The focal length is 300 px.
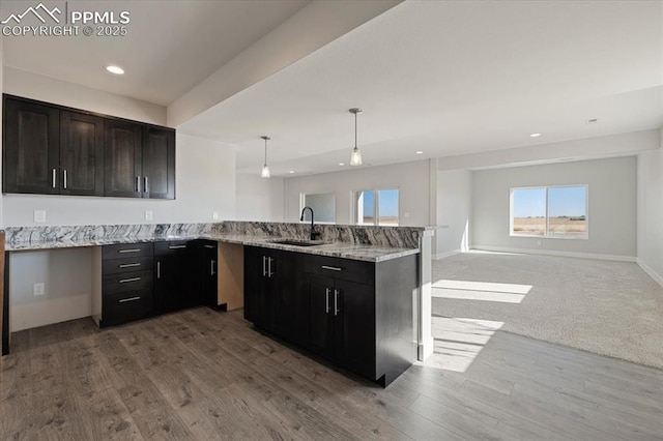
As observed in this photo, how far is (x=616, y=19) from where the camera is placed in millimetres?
1816

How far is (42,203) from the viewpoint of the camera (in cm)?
319

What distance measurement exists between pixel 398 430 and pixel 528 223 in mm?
8808

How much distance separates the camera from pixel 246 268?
122 inches

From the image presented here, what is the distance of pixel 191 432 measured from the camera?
1.66 meters

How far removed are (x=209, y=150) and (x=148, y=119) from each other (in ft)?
2.90

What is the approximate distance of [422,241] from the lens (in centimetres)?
248

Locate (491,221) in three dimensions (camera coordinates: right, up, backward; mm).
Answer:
(4900, -16, -9141)

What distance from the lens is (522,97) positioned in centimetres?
307

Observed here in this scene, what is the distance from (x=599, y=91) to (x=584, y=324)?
7.93 ft

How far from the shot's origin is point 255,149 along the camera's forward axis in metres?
5.82

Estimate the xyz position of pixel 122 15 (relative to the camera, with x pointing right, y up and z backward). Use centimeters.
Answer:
(-153, 151, -219)

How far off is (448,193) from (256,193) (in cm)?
619

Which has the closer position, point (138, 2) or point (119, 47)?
point (138, 2)

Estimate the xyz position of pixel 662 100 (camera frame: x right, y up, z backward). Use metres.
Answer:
(4.03, 1.46, -3.64)

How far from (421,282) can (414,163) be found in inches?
233

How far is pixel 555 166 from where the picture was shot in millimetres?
7961

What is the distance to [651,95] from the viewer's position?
3.47 metres

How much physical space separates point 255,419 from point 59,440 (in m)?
1.02

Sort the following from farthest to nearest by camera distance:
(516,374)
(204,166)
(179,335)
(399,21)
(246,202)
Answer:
(246,202), (204,166), (179,335), (516,374), (399,21)

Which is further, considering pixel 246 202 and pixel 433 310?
pixel 246 202

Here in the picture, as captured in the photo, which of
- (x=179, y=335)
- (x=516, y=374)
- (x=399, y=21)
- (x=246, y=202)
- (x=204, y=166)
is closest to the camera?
(x=399, y=21)
